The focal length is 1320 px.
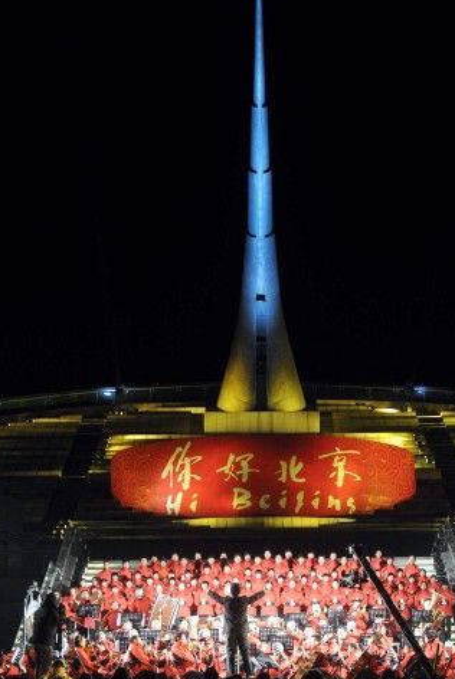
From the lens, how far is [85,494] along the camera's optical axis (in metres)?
30.9

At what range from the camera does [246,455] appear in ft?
86.4

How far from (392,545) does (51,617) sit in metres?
13.0

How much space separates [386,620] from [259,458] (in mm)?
6677

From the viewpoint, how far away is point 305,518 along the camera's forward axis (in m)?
26.8

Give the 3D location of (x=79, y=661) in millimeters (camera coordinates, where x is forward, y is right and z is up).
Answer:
(16026, -1785, -3893)

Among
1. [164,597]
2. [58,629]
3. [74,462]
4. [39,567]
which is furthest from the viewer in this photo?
[74,462]

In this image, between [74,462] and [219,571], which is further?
[74,462]

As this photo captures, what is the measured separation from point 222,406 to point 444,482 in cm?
539

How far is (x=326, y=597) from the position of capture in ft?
69.8

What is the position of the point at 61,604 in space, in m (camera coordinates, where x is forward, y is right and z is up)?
(18.02, -2.26, -3.61)

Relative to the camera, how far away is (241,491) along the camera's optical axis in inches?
1032

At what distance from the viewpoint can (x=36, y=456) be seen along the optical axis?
33028mm

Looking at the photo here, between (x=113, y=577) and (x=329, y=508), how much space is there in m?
6.34

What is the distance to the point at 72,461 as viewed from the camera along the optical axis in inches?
1251

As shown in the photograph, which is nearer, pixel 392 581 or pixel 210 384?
pixel 392 581

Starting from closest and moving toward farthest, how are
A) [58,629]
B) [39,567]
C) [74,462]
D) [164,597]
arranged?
1. [58,629]
2. [164,597]
3. [39,567]
4. [74,462]

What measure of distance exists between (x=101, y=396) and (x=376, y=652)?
19114 mm

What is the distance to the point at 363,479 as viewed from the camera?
26.2 m

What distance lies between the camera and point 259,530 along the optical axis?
2900 centimetres

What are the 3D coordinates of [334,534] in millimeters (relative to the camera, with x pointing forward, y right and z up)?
(29596, 2401, -4366)

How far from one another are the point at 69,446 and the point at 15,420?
1.61m
